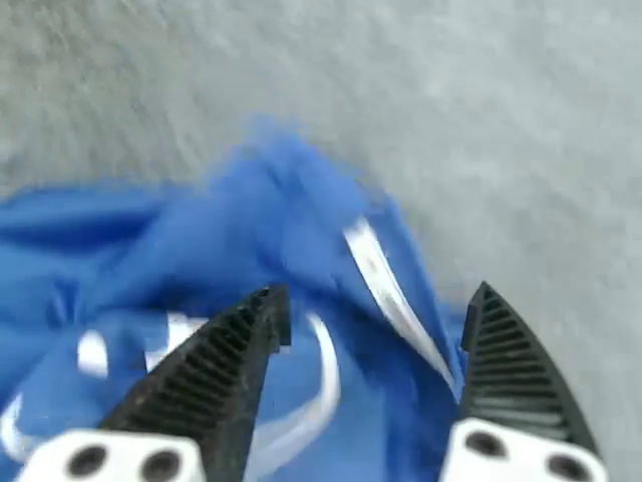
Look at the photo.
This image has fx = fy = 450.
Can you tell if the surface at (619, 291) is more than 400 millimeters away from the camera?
No.
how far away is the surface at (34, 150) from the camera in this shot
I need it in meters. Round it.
The depth is 0.16 meters.
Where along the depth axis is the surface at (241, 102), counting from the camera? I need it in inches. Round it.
The surface at (241, 102) sits about 6 inches away.
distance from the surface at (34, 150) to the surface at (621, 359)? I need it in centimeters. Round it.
Roughly 26 centimeters in a straight line.
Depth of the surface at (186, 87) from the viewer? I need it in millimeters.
Estimated at 155 millimeters.
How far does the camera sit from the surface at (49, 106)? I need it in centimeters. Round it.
It's about 15 centimeters away.
